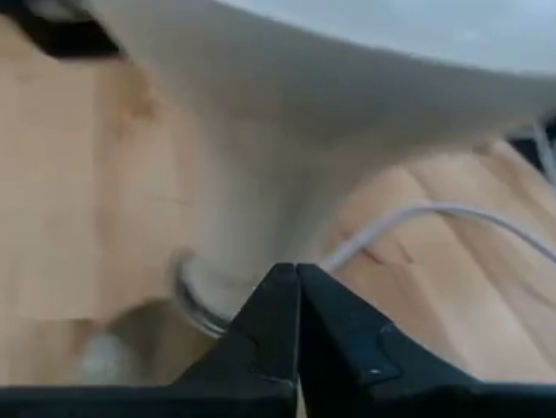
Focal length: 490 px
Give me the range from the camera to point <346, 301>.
8.5 centimeters
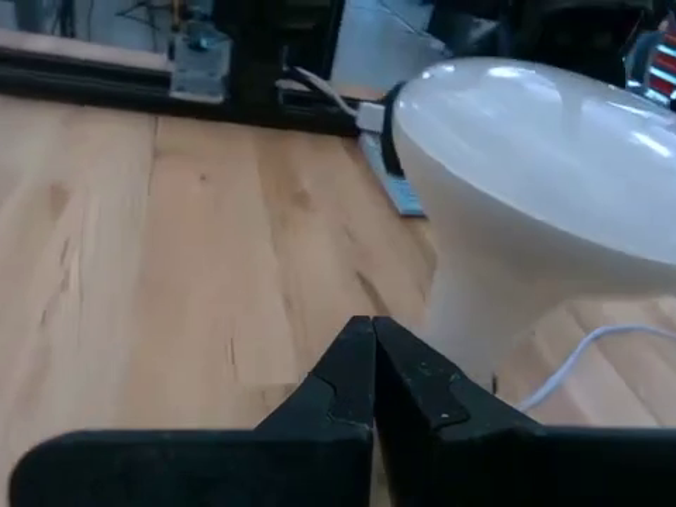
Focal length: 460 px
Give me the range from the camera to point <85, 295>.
25.5 centimeters
